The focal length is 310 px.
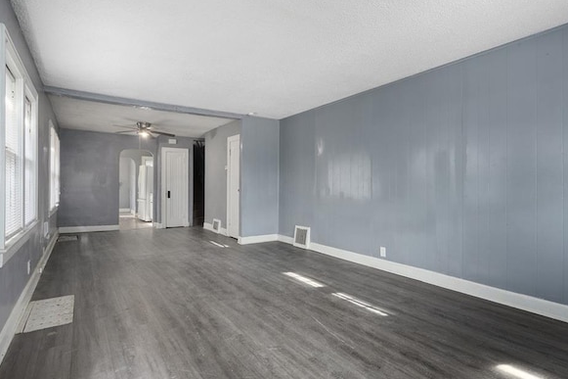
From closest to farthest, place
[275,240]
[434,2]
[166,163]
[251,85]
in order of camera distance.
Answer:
[434,2] < [251,85] < [275,240] < [166,163]

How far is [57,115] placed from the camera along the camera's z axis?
6590 millimetres

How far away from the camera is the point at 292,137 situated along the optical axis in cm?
642

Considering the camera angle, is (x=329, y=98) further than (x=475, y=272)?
Yes

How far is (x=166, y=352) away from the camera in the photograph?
232 centimetres

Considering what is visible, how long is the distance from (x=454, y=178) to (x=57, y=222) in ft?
28.5

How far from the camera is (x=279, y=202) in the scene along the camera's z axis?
269 inches

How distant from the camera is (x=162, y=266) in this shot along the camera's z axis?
184 inches

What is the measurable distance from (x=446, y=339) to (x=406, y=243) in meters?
1.77

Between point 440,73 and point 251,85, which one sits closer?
point 440,73

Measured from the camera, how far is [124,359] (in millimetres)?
2222

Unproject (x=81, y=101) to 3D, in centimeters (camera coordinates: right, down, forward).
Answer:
(-348, -152, 544)

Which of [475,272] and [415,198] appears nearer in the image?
[475,272]

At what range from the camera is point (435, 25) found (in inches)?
108

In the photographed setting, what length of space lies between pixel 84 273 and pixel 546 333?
17.3 feet

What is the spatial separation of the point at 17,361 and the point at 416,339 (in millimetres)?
2940

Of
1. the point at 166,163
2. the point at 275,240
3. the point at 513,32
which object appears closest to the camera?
the point at 513,32

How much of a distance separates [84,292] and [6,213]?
1.44m

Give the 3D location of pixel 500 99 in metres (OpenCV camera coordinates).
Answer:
(2.28, -0.95, 3.16)

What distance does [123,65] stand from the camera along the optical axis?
3.76 metres

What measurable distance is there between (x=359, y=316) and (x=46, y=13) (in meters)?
3.80

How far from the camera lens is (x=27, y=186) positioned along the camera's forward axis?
11.9 ft

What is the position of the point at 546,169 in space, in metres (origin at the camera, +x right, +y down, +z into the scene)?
(2.48, -0.19, 2.81)
